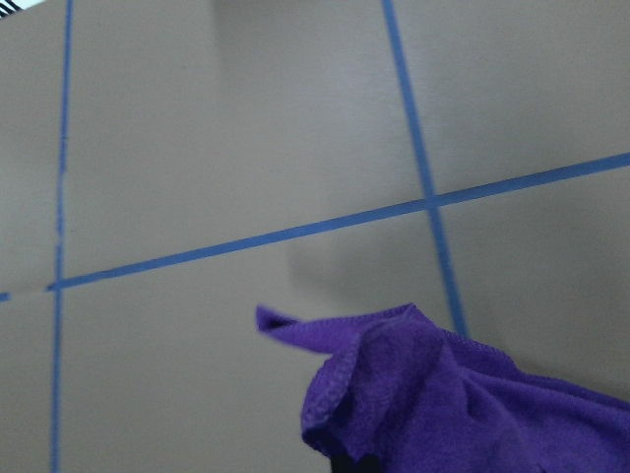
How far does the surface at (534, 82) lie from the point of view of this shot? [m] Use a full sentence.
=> Seen from the camera, the surface at (534, 82) lies at a depth of 0.378 m.
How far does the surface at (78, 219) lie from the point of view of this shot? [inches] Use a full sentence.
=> The surface at (78, 219) lies at roughly 19.9 in from the camera.
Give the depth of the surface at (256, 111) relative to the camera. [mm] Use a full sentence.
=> From the viewpoint of this photo, the surface at (256, 111) is 461 mm away.
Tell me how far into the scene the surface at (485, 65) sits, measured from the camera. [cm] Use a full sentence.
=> The distance between the lens and the surface at (485, 65) is 39.5 cm.
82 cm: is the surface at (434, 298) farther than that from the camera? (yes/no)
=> No.
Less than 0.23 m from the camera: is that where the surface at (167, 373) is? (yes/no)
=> No.
